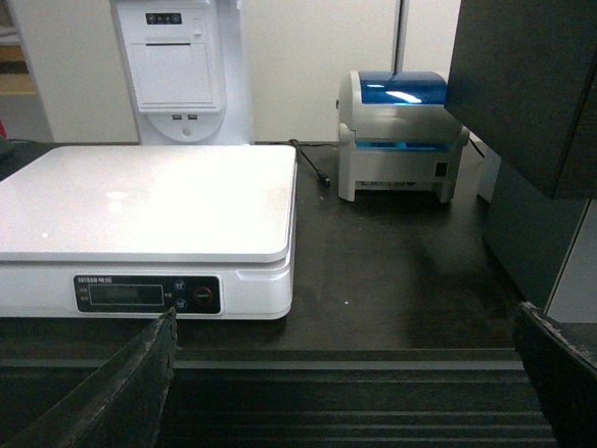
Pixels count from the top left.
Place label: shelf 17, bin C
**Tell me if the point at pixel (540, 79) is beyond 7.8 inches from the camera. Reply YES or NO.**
YES.

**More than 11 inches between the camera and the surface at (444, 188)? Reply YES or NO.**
YES.

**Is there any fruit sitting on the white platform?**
No, the white platform is empty.

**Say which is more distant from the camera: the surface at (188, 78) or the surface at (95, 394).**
The surface at (188, 78).

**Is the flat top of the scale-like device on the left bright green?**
No, its flat top is white.

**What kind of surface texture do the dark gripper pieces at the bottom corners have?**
Fine parallel ridges

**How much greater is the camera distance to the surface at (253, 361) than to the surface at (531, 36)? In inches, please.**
3.0 inches.

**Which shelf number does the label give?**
Shelf 17

